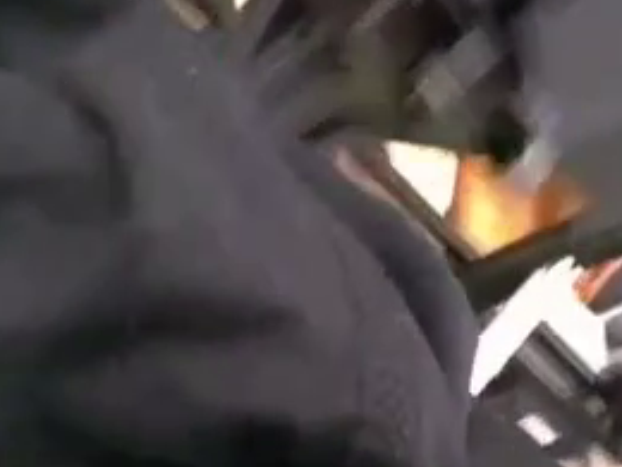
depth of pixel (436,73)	20cm.
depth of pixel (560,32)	19cm.
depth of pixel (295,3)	22cm.
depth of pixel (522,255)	59cm.
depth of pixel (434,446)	8cm.
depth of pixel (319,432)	8cm.
